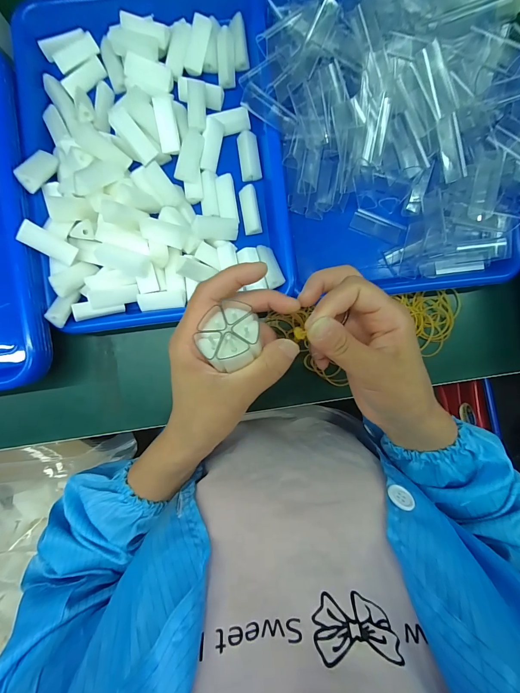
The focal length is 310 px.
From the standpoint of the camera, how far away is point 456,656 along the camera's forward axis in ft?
0.470

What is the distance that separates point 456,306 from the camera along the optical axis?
335 millimetres

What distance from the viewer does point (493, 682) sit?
0.435 feet

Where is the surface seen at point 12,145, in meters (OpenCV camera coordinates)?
(-0.232, -0.188, 0.288)

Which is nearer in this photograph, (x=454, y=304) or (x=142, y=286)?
(x=142, y=286)

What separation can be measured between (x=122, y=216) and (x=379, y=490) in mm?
309

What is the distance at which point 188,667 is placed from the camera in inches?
5.97

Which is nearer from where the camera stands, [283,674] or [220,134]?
[283,674]

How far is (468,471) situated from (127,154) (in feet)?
1.379

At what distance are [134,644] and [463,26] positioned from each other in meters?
0.501

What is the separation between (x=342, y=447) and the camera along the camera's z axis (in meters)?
0.308

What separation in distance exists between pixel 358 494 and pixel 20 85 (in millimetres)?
484

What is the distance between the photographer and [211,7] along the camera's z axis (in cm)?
30.8

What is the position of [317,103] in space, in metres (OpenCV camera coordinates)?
(0.057, -0.238, 0.301)

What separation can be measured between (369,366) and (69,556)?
294 millimetres

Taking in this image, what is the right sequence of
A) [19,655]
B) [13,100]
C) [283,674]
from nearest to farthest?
1. [283,674]
2. [19,655]
3. [13,100]

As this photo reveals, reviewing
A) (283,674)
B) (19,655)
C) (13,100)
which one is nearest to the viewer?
(283,674)

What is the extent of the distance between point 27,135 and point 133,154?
0.106 metres

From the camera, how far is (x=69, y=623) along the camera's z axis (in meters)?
0.224

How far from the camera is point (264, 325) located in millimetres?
230

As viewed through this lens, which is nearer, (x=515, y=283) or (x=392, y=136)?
(x=392, y=136)

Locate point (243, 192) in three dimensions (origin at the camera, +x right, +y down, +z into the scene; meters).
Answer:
(-0.016, -0.158, 0.313)

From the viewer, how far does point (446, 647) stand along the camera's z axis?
0.147 m
